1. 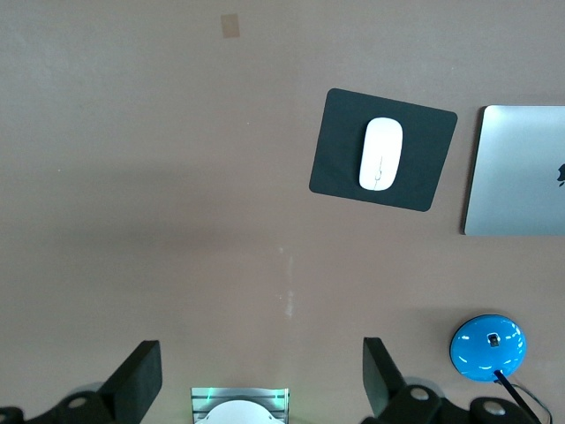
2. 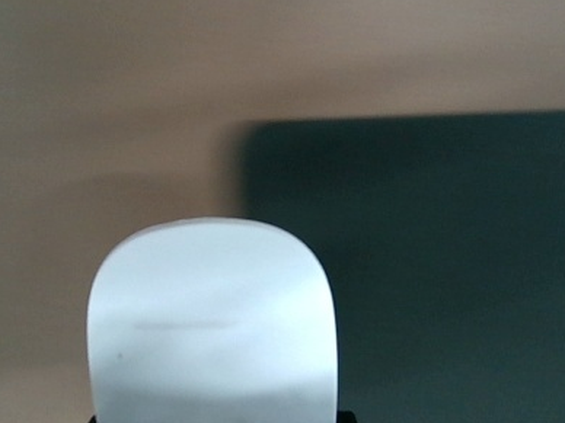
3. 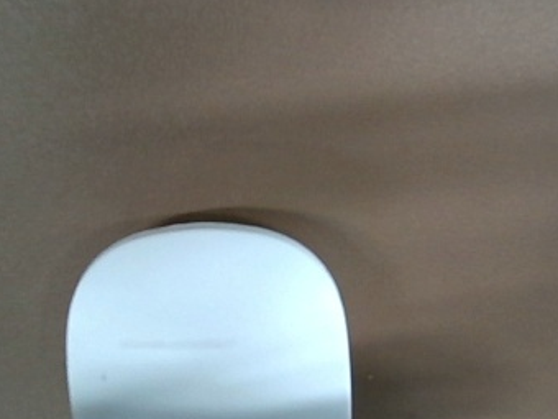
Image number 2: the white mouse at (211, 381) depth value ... 13cm
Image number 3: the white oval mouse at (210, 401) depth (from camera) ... 13cm
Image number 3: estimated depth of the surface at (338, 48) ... 12cm
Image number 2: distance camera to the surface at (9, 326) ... 21cm
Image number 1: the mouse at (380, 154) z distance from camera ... 52cm
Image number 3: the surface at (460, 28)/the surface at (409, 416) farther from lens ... The surface at (409, 416)
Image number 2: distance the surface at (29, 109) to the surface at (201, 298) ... 9cm
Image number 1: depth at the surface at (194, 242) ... 58cm
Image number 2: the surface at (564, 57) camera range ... 18cm
